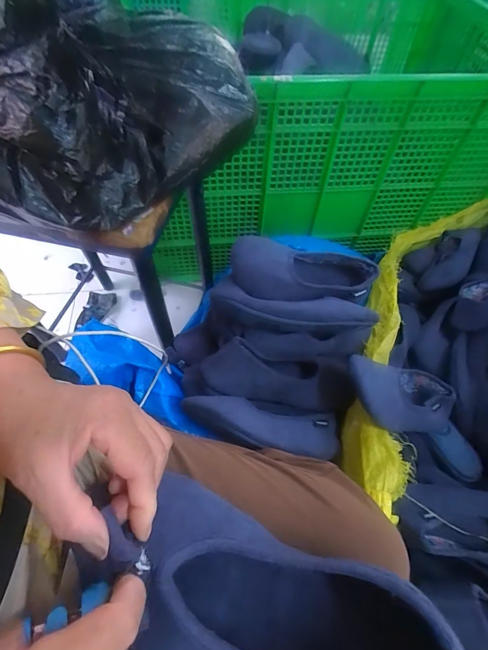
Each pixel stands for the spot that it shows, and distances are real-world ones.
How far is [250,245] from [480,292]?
23.10 inches

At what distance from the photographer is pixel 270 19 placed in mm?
980

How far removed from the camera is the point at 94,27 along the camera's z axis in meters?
0.408

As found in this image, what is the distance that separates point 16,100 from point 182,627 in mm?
403

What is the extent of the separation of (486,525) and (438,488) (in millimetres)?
74

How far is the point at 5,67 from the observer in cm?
29.9

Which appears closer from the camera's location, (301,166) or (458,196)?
(301,166)

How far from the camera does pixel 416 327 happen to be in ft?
2.368

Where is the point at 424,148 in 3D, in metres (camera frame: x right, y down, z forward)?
(0.421, -0.411, 0.774)

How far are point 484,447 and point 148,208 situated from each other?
64.8cm

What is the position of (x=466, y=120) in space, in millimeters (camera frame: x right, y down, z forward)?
(484, -446, 722)

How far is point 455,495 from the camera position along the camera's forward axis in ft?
1.632

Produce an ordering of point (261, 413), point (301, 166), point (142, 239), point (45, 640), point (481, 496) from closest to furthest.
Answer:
point (45, 640) < point (142, 239) < point (261, 413) < point (481, 496) < point (301, 166)

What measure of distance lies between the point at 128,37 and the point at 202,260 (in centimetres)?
43.2

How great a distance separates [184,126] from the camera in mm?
415

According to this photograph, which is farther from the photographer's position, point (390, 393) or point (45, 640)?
point (390, 393)

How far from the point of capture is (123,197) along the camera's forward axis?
0.379 m

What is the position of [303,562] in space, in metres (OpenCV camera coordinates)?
(0.037, 0.146, 0.204)

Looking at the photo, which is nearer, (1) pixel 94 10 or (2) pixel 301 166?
(1) pixel 94 10

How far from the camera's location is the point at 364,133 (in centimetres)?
72.9

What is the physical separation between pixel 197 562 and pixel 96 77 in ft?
1.498

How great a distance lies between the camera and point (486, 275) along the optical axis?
2.484 ft

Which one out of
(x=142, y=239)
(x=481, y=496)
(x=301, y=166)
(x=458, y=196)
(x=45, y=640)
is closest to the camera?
(x=45, y=640)
